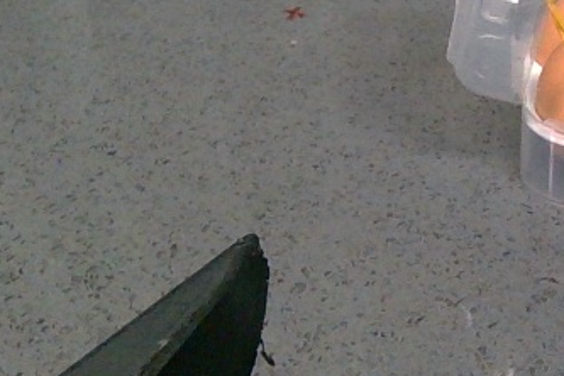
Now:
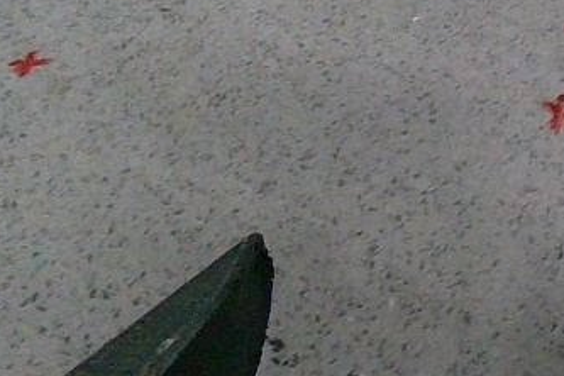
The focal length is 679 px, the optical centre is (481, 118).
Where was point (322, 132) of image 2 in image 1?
[138, 28]
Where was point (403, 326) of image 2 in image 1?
[182, 86]
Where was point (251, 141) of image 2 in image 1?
[89, 33]
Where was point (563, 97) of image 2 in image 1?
[297, 9]
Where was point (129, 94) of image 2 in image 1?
[2, 20]
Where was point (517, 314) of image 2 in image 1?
[253, 78]
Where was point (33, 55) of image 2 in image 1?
out of view
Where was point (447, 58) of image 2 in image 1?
out of view
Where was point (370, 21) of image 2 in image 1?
out of view
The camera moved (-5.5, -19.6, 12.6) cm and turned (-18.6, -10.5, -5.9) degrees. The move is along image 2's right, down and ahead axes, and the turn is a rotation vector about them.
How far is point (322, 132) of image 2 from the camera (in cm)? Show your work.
In image 1: (138, 28)
Lens distortion: small
Without the rotation = (138, 28) rotated by (18.6, 10.5, 5.9) degrees = (278, -230)
Parallax in y = -230 − 132 = -362 px
Pixels from centre = -230 − 118 = -348 px
Depth = (focal length × move down − pixels from centre × move ahead) / parallax = (679 × (-19.6) − (-348) × 12.6) / (-362) = (-13308.4 − (-4384.8)) / (-362) = -8923.6 / (-362) = 24.7 cm
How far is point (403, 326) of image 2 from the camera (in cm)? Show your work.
In image 1: (182, 86)
Lens distortion: small
Without the rotation = (182, 86) rotated by (18.6, 10.5, 5.9) degrees = (321, -163)
Parallax in y = -163 − 326 = -489 px
Pixels from centre = -163 − 118 = -281 px
Depth = (focal length × move down − pixels from centre × move ahead) / parallax = (679 × (-19.6) − (-281) × 12.6) / (-489) = (-13308.4 − (-3540.6)) / (-489) = -9767.8 / (-489) = 20.0 cm
